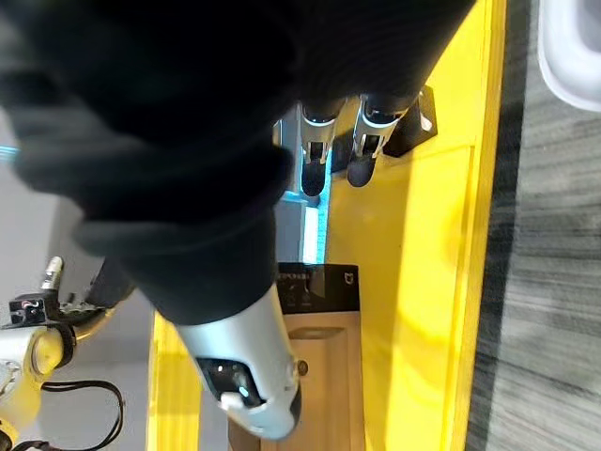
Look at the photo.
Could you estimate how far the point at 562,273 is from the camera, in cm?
approximately 48.6 centimeters
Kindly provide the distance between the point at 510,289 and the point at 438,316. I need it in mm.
approximately 174 millimeters
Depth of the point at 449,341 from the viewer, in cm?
approximately 50.4 centimeters
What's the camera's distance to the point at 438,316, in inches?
approximately 20.4 inches
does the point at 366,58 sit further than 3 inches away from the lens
no
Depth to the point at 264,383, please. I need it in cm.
approximately 10.1 centimeters
